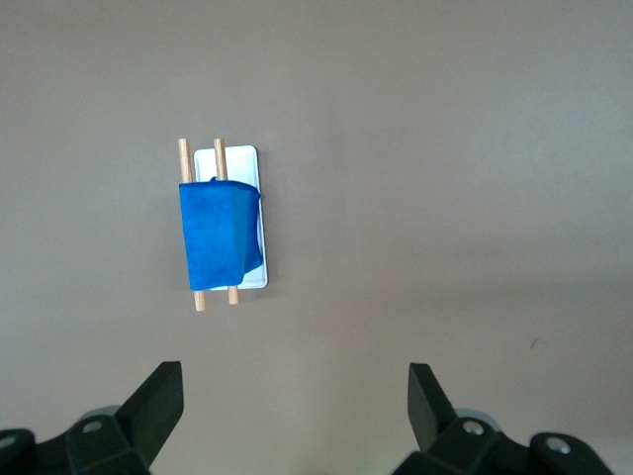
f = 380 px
Estimate the distance between the camera and the point at x=238, y=24.
Answer: 62.6 cm
What's the depth of the point at x=169, y=316 in this frame?
Answer: 68.5 cm
From the camera's point of view, is the point at x=287, y=219 more than 110 cm away? True or false?
Answer: false
